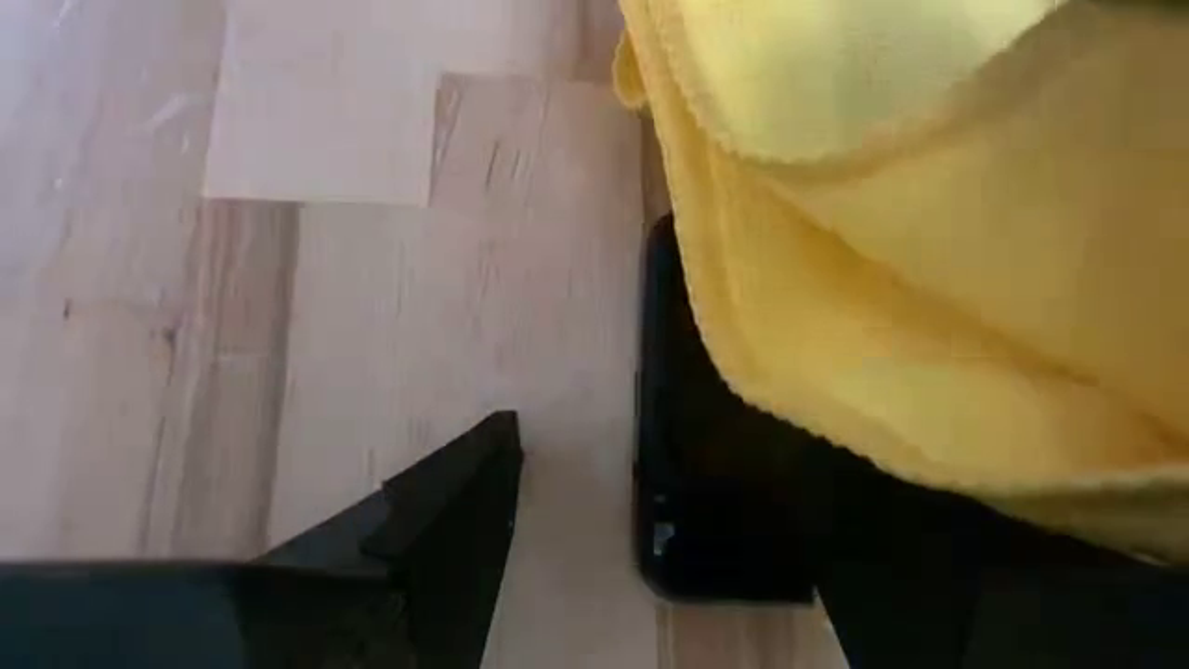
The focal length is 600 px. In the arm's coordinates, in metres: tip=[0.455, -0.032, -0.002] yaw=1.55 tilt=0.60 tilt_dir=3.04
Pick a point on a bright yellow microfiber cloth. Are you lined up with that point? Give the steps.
Bright yellow microfiber cloth: pixel (894, 285)
Where the gripper would land if lowered vertically: (655, 445)
Offset right in the image ≈ 0.028 m
Offset up in the image ≈ 0.019 m
Image right, in the arm's axes = (cos(yaw), sin(yaw)) = (cos(1.55), sin(1.55)) = (0.021, 1.000)
Image up, in the arm's axes = (-sin(yaw), cos(yaw)) = (-1.000, 0.021)
Move = offset right * image right + offset up * image up = 0.028 * (0.021, 1.000) + 0.019 * (-1.000, 0.021) = (-0.018, 0.028) m
New position = tip + move = (0.455, -0.032) + (-0.018, 0.028) = (0.437, -0.004) m
Length of the move = sqrt((-0.018)^2 + 0.028^2) = 0.033 m
Lined up (within 0.02 m)? 0.033 >= 0.02, so no
